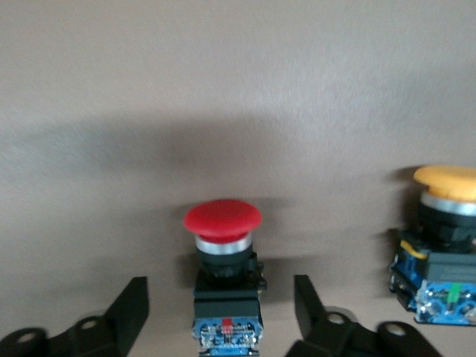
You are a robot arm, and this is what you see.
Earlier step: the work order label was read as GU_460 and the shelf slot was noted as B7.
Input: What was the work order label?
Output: The work order label was GU_460.
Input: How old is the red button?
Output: I can't tell the red button's age from the photo.
Input: What offset, measured in the gripper's frame, separates the fingertips from the untouched button at 222,220? Use a full sentence.
Output: The displacement from the fingertips to the untouched button at 222,220 in the end-effector frame is 0.002m to the right, 0.042m up and 0.019m back.
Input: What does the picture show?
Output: Two push-button switches, one with a red mushroom-shaped cap and one with a yellow-orange cap, stand on a plain greyish surface, with black gripper fingers at the bottom edge.
